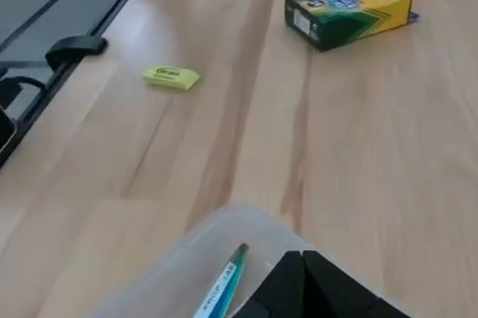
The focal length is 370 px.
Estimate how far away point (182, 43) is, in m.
0.376
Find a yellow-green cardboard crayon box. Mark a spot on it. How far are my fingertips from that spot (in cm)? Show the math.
Where the fingertips would meet: at (299, 264), depth ≈ 10.9 cm
Yellow-green cardboard crayon box: at (337, 17), depth ≈ 33.0 cm
Forward = object depth - fingertip depth = 33.0 - 10.9 = 22.1 cm
Right of the fingertips ≈ 5.5 cm
Down from the fingertips ≈ -18.3 cm
Total distance = sqrt(forward^2 + right^2 + down^2) = sqrt(22.1^2 + 5.5^2 + (-18.3)^2) = 29.2 cm
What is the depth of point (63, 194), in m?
0.258
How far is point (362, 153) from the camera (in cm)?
25.9
